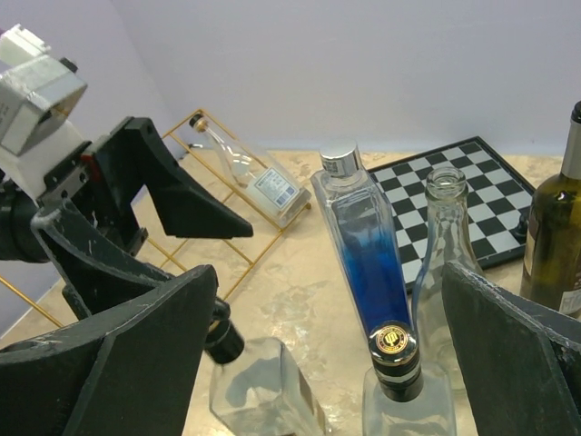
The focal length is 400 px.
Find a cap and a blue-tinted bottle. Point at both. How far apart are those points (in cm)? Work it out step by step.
Cap: at (339, 152), depth ≈ 33.5 cm
Blue-tinted bottle: at (355, 208), depth ≈ 35.2 cm
Difference across the image ≈ 4.9 cm
Depth difference = 35.2 - 33.5 = 1.7 cm
Straight-line distance = sqrt(difference across the image^2 + depth difference^2) = sqrt(4.9^2 + 1.7^2) = 5.2 cm
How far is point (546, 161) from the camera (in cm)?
73.1
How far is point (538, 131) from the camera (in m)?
0.750
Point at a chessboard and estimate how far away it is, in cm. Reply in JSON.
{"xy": [499, 188], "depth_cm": 67.5}
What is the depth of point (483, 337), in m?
0.107
